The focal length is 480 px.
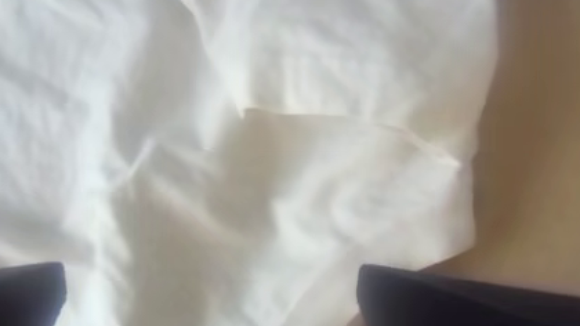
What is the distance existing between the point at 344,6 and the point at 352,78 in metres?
0.050

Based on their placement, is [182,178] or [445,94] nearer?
[445,94]

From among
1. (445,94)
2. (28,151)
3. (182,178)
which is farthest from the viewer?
(28,151)

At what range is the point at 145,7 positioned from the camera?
29.4cm

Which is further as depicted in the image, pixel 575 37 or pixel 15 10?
pixel 15 10

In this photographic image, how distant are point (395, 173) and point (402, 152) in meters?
0.011

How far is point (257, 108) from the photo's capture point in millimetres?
229

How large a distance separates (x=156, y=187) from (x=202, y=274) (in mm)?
54

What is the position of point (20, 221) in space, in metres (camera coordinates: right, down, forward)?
(-0.175, 0.040, 0.274)

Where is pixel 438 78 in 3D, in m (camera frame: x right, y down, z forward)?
(0.073, -0.041, 0.222)

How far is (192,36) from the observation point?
0.287 metres

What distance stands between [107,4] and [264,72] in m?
0.151

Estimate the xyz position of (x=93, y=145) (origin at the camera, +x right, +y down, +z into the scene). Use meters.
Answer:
(-0.120, -0.010, 0.273)

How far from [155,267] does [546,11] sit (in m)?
0.299

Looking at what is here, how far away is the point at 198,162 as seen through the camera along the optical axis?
25.7cm

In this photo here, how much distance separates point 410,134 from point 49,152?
0.743 feet

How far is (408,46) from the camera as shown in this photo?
227mm

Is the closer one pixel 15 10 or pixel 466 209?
pixel 466 209

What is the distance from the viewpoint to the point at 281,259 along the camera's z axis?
25.2 cm

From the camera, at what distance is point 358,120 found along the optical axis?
0.701 ft

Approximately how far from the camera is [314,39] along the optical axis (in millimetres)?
232

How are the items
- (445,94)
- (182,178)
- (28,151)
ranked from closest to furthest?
(445,94) < (182,178) < (28,151)

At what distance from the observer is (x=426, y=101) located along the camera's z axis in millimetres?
214
